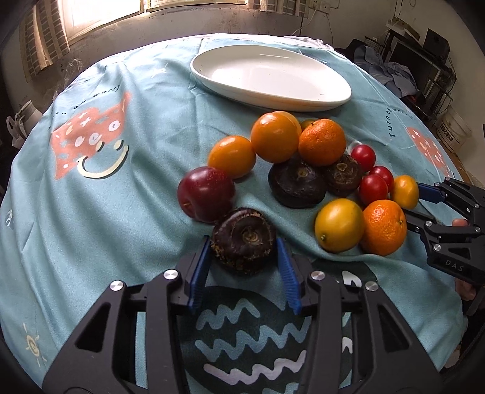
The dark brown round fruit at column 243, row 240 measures 1.5 inches across.
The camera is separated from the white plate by 10.3 inches.
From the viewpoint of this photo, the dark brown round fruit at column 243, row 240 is 4.3 inches away.
